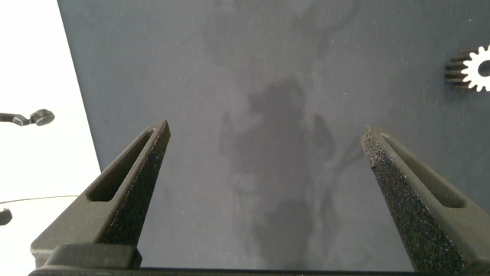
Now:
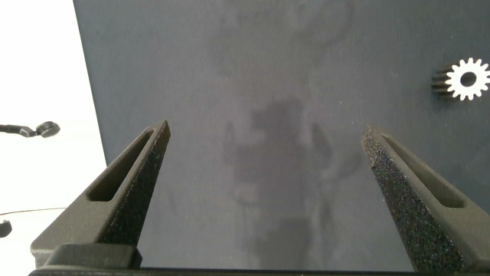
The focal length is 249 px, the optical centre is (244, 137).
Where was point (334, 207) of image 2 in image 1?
[336, 202]
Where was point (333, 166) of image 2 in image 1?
[336, 161]
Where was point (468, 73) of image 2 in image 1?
[487, 62]
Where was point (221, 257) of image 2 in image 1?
[219, 253]
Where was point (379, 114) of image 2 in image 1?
[386, 106]
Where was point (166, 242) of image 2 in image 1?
[163, 237]
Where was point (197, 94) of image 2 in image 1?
[191, 84]
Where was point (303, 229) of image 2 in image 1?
[303, 225]
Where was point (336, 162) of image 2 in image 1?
[339, 156]
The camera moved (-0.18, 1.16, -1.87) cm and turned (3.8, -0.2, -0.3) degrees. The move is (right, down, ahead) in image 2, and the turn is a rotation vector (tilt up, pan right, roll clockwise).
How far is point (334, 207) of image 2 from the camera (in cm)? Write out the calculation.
Match in image 1: (336, 202)
Lens distortion: small
Corrected for the turn = (336, 202) rotated by (-3.8, 0.2, 0.3) degrees = (338, 221)
Shift in y = 221 - 207 = 14 px
Pixels from centre = 221 - 137 = 84 px
Depth = (focal length × move down - pixels from centre × move ahead) / shift = (249 × 1.16 - 84 × (-1.87)) / 14 = (288.84 - (-157.08)) / 14 = 445.92 / 14 = 31.9 cm
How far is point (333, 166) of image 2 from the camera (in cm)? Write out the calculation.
Match in image 1: (336, 161)
Lens distortion: small
Corrected for the turn = (336, 161) rotated by (-3.8, 0.2, 0.3) degrees = (338, 178)
Shift in y = 178 - 166 = 12 px
Pixels from centre = 178 - 137 = 41 px
Depth = (focal length × move down - pixels from centre × move ahead) / shift = (249 × 1.16 - 41 × (-1.87)) / 12 = (288.84 - (-76.67)) / 12 = 365.51 / 12 = 30.5 cm
